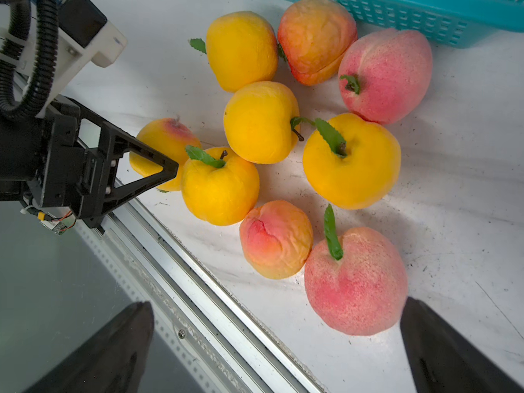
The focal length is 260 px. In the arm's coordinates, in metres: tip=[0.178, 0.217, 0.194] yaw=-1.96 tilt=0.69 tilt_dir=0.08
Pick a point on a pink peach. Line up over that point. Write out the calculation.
Pink peach: at (355, 282)
Going straight down, the gripper lands at: (331, 258)
Error right in the image ≈ 0.020 m
Error up in the image ≈ -0.012 m
Image right, in the arm's axes = (cos(yaw), sin(yaw)) = (cos(-1.96), sin(-1.96)) = (-0.379, -0.925)
Image up, in the arm's axes = (-sin(yaw), cos(yaw)) = (0.925, -0.379)
Move = error right × image right + error up × image up = 0.020 × (-0.379, -0.925) + (-0.012) × (0.925, -0.379) = (-0.019, -0.014) m
New position = tip + move = (0.178, 0.217) + (-0.019, -0.014) = (0.159, 0.203) m
Length of the move = √((-0.019)² + (-0.014)²) = 0.024 m
Lined up before the move (within 0.02 m)? 0.024 ≥ 0.02, so no
